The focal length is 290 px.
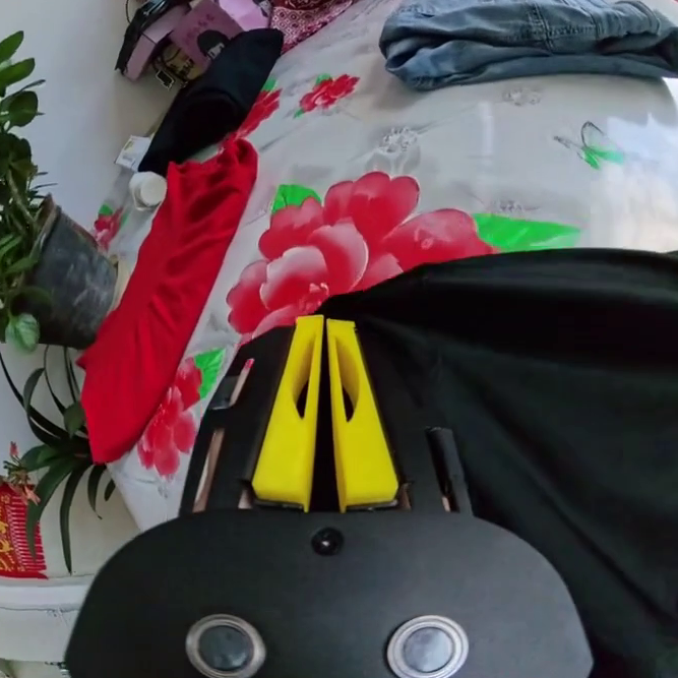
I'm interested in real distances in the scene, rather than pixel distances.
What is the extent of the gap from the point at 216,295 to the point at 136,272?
16.0cm

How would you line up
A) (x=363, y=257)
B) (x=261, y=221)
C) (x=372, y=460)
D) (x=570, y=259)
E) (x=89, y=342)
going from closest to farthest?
(x=372, y=460) < (x=570, y=259) < (x=363, y=257) < (x=261, y=221) < (x=89, y=342)

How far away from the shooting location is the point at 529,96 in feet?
0.441

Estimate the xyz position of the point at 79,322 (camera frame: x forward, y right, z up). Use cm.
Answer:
(27.3, -33.0, 1.4)

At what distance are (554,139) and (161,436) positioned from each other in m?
0.375

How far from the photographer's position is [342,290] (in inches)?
6.58

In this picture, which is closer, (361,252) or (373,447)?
(373,447)

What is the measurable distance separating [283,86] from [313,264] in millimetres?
320

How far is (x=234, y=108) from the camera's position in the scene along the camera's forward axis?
11.01 inches

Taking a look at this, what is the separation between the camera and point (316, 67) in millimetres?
270

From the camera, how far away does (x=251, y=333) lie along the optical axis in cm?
19.6

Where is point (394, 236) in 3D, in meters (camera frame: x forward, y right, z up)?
(0.159, 0.033, 0.060)

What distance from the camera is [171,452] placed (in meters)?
0.205

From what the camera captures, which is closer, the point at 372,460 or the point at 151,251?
the point at 372,460

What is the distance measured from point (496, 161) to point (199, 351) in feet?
0.841

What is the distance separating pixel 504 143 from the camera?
0.138 metres

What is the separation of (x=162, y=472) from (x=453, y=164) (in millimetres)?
322

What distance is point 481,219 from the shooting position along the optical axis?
13.7 cm

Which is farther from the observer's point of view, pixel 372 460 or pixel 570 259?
pixel 570 259

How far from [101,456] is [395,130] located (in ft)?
1.254

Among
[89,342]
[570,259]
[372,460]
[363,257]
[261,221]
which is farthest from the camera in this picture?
[89,342]

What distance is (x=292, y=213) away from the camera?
20.4 cm

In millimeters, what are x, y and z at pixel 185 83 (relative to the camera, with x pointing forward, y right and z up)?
(426, -350, 573)
